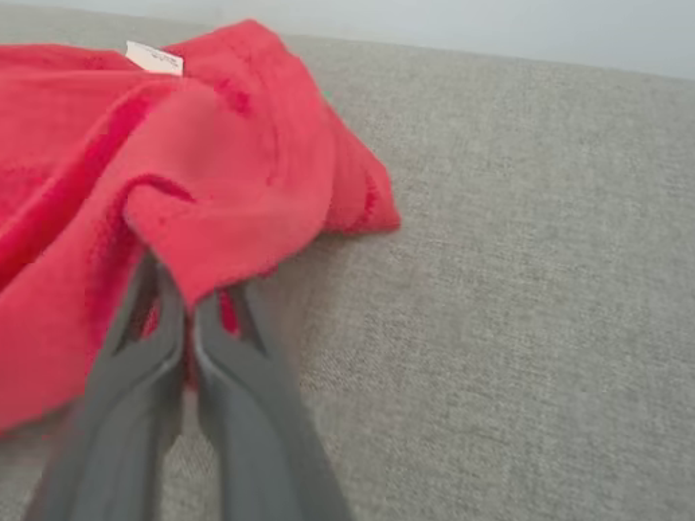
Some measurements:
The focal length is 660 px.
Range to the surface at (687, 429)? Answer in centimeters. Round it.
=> Roughly 17cm.
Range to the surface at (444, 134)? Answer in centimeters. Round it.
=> Roughly 26cm.
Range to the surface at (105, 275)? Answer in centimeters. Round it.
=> Roughly 13cm.
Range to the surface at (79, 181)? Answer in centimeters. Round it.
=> Roughly 15cm.
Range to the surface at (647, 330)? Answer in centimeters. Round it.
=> Roughly 19cm.
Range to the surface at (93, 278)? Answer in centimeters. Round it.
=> Roughly 13cm.
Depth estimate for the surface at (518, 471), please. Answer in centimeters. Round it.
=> Roughly 16cm.
